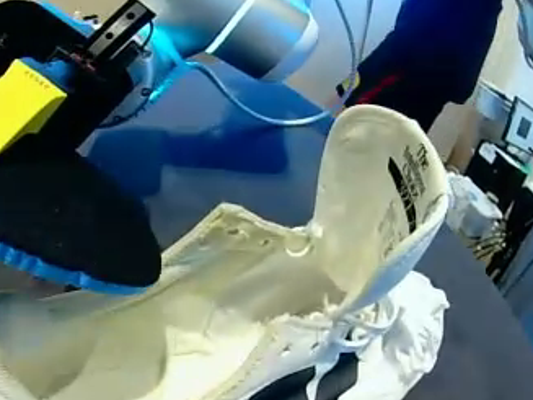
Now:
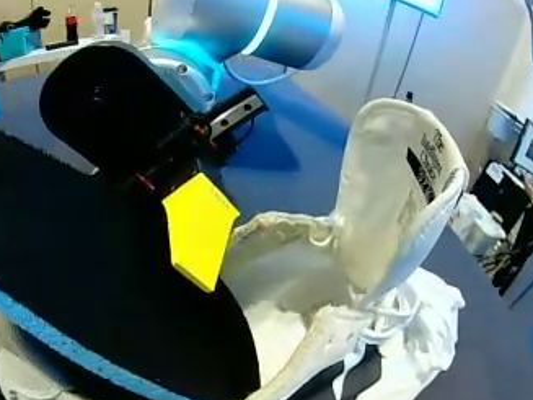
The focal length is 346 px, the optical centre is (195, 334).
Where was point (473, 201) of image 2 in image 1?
[467, 183]
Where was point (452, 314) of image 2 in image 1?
[435, 316]
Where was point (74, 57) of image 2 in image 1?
moved
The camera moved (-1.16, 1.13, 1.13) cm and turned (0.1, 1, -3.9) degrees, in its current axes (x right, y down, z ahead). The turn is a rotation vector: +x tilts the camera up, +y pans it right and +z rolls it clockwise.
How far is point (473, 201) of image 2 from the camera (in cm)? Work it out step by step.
In image 1: (467, 183)
Lens distortion: too large to triangulate
Depth ≈ 160.6 cm
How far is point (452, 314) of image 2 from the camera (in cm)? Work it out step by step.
In image 1: (435, 316)
Lens distortion: too large to triangulate
Depth ≈ 16.0 cm
